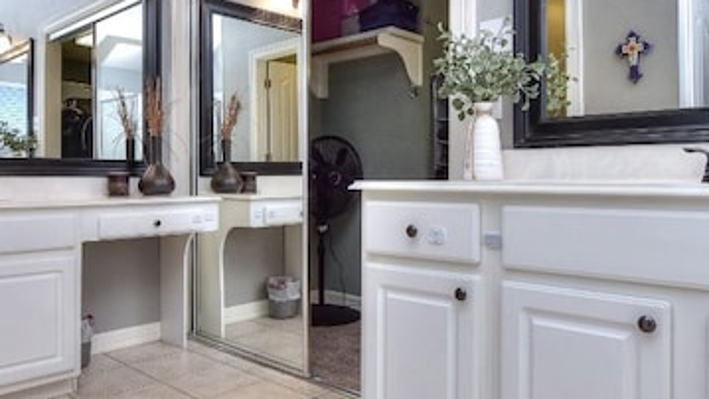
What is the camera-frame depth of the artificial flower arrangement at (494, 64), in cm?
169.6
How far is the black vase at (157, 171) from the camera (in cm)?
299.4
